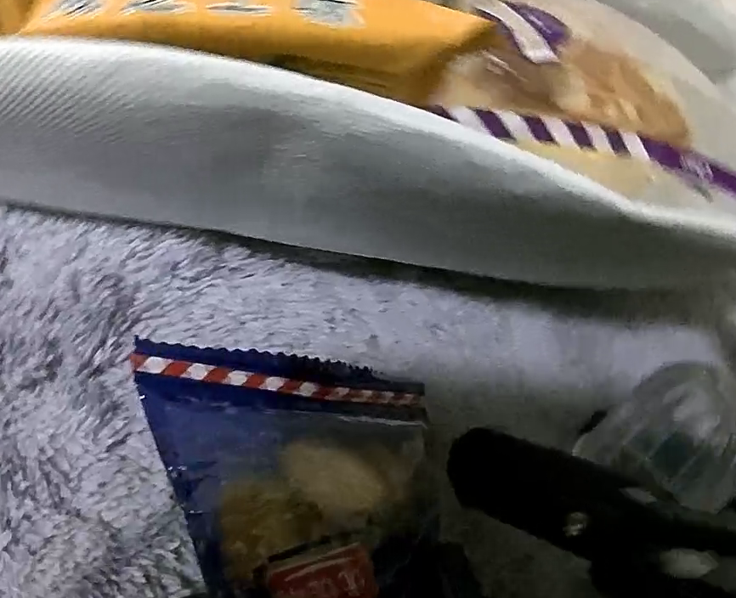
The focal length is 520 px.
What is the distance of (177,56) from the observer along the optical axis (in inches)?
3.10

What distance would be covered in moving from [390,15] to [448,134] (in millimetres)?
28

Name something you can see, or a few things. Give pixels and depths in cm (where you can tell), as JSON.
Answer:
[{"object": "blue snack packet", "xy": [308, 491]}, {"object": "bottle", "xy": [674, 431]}, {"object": "white fabric basket", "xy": [249, 151], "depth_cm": 10.3}]

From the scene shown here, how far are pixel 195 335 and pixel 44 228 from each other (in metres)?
0.061

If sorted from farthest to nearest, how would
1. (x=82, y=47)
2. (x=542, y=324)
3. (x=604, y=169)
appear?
(x=542, y=324) > (x=604, y=169) > (x=82, y=47)

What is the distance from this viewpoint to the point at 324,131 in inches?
3.77

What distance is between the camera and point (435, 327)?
0.524 ft

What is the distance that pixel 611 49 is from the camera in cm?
14.9

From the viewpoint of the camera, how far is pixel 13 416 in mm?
106

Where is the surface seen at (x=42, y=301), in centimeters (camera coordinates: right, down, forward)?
(-8.8, -0.4, 12.3)

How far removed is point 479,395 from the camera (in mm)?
152

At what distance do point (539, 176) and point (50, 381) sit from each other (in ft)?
0.408

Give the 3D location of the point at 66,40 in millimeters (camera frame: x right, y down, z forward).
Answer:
(-51, -50, 74)

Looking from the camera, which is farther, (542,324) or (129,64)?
(542,324)

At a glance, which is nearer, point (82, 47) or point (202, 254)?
point (82, 47)

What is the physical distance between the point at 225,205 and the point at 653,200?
110 mm

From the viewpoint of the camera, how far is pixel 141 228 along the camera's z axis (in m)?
0.145

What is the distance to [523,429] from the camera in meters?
0.151
